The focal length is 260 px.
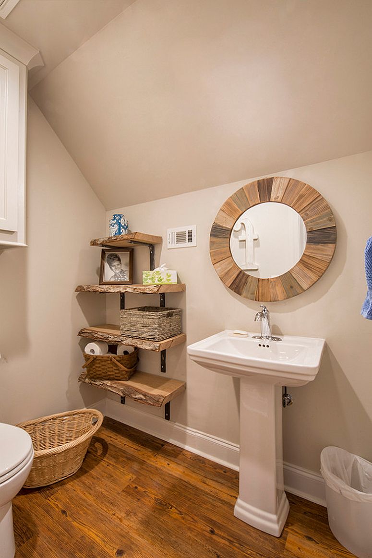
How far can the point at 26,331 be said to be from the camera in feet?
5.86

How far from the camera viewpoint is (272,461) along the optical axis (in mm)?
1213

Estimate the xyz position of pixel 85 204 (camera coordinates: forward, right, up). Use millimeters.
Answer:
(2201, -860, 634)

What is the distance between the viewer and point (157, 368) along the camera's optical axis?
2.05m

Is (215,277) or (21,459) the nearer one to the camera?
(21,459)

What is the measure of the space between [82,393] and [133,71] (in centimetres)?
231

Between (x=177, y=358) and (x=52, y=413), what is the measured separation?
1013mm

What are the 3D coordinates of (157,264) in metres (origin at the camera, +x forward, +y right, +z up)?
(2.05, -0.22, 0.11)

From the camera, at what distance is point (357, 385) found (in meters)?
1.32

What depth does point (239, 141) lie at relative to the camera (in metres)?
1.51

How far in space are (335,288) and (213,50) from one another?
53.1 inches

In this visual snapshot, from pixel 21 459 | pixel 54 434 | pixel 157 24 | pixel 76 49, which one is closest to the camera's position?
pixel 21 459

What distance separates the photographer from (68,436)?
1.80 meters

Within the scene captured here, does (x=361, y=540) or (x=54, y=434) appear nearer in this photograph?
(x=361, y=540)

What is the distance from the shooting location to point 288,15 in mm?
1077

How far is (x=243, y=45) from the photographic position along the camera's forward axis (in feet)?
3.94

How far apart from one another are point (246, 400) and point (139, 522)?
79 cm

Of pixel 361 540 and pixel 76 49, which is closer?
pixel 361 540

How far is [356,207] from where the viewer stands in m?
1.33

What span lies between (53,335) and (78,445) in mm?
792

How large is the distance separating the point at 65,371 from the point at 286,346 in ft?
5.47

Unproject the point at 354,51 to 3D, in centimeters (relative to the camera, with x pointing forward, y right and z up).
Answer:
(109, 71, 96)

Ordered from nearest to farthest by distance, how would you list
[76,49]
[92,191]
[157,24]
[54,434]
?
1. [157,24]
2. [76,49]
3. [54,434]
4. [92,191]
